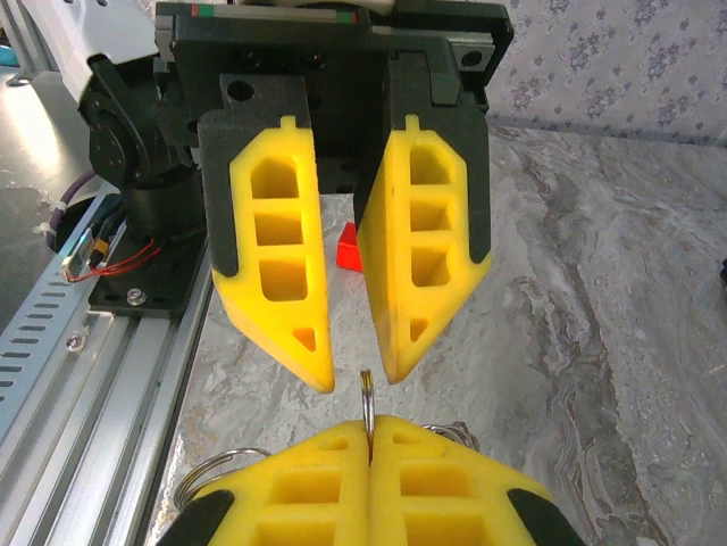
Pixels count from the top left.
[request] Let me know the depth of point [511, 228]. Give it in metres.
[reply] Approximately 0.463 metres.
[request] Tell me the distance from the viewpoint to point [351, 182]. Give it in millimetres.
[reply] Approximately 158 millimetres.
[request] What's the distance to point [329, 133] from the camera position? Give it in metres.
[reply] Approximately 0.135 metres.
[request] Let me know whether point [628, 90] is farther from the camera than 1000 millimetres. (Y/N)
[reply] N.
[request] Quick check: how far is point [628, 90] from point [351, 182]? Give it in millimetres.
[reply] Approximately 665 millimetres.
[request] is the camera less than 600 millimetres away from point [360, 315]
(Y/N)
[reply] Y.
